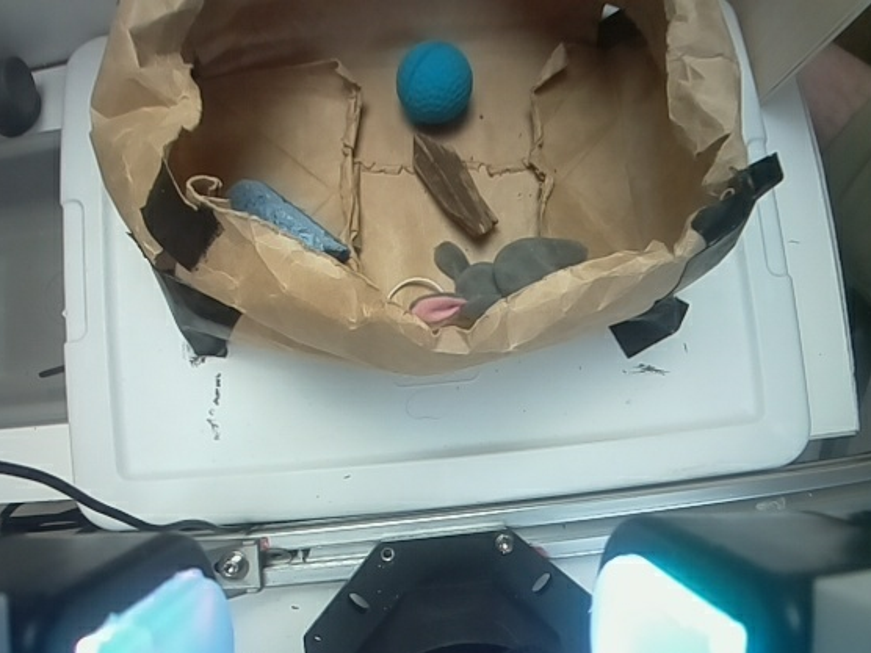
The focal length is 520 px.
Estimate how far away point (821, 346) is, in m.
0.283
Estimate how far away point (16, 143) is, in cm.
31.7
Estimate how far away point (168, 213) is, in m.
0.170
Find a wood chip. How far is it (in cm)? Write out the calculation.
Position in the image: (456, 187)
Edge pixels: (416, 134), (485, 237)
Span in pixels = √((485 − 416)² + (237 − 134)²) = 124 px
Real span ≈ 7.1 cm
Depth = focal length × real span ÷ span in pixels = 520 × 7.1 ÷ 124 = 29.8 cm
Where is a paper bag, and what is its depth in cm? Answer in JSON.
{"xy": [309, 299], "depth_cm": 16.5}
